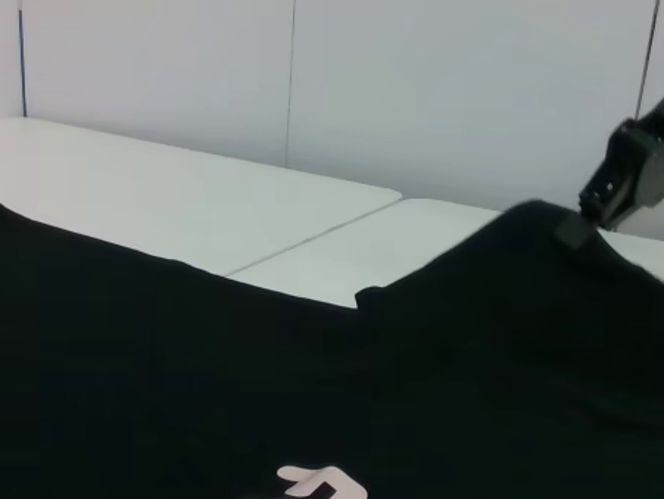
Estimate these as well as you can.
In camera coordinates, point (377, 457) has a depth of 0.420 m.
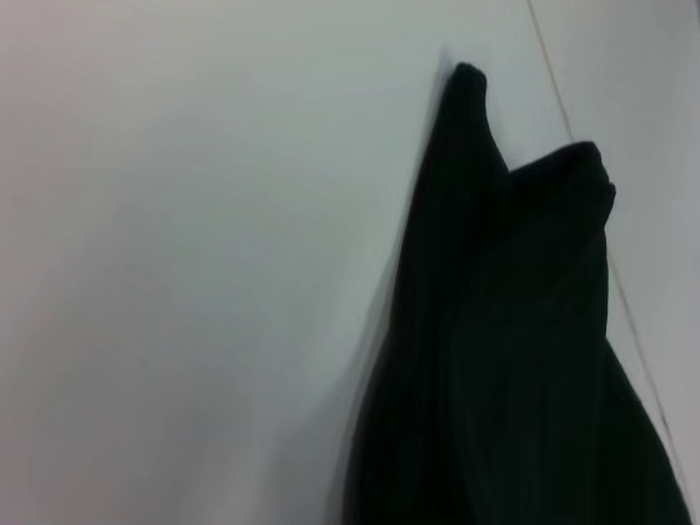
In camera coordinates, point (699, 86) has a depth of 0.863 m.
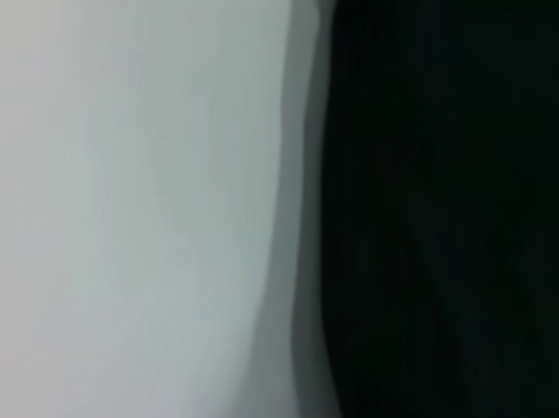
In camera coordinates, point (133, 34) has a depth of 0.185 m.
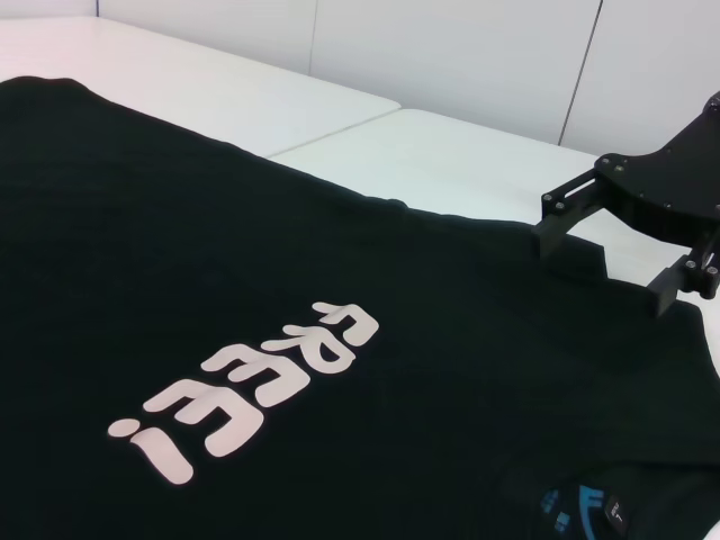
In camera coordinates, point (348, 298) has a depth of 0.431 m.
